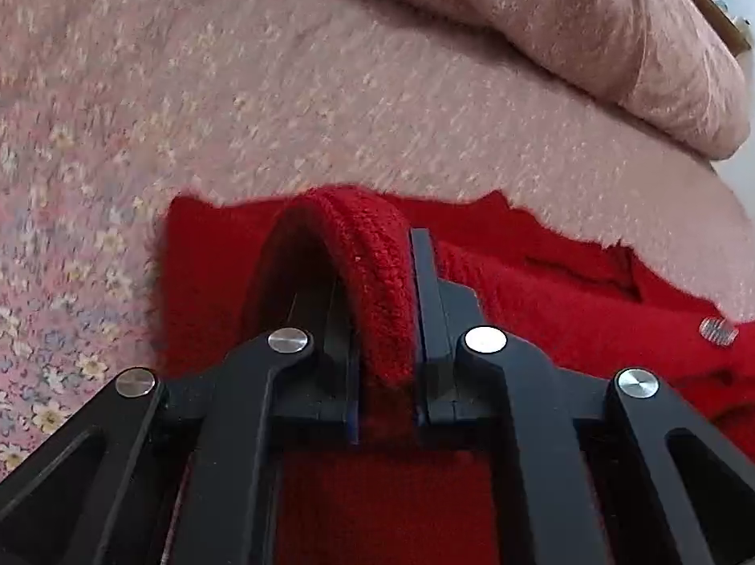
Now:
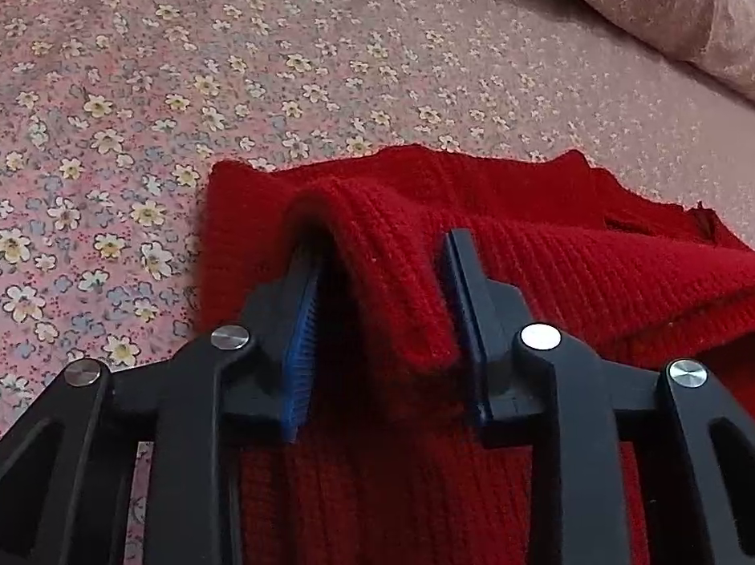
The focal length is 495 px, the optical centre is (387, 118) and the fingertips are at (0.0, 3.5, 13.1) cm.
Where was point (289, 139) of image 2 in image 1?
[235, 175]
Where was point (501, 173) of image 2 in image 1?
[428, 211]
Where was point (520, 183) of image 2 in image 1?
[445, 221]
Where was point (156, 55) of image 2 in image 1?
[115, 90]
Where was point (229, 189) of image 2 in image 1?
[184, 223]
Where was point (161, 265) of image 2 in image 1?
[124, 289]
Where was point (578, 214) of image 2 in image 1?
[497, 251]
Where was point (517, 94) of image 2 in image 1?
[446, 136]
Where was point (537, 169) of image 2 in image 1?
[460, 209]
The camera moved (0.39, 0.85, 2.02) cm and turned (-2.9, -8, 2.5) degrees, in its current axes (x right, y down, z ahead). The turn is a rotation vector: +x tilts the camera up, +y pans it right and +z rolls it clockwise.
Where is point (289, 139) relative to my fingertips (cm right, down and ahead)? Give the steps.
Same point in image 1: (235, 175)
Lens distortion: too large to triangulate
Depth by eye ≈ 20.0 cm
Right of the camera = (x − centre x) × depth ÷ focal length = (289 − 387) × 20.0 ÷ 495 = -4.0 cm
Down from the camera = (y − centre y) × depth ÷ focal length = (139 − 118) × 20.0 ÷ 495 = 0.8 cm
From the fingertips = (right, down, depth) − fingertips = (-4.0, 0.8, 20.0) − (0.0, 3.5, 13.1) = (-4.0, -2.7, 6.9) cm
Would closing now pinch that exact spot? no
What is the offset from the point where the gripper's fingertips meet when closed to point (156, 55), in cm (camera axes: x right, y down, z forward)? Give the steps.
Same point in image 1: (115, 90)
Lens distortion: too large to triangulate
Depth by eye ≈ 19.4 cm
Right of the camera ≈ -9.9 cm
Down from the camera ≈ -2.7 cm
From the fingertips = (right, down, depth) − fingertips = (-9.9, -2.7, 19.4) − (0.0, 3.5, 13.1) = (-9.9, -6.2, 6.3) cm
Would closing now pinch that exact spot? no
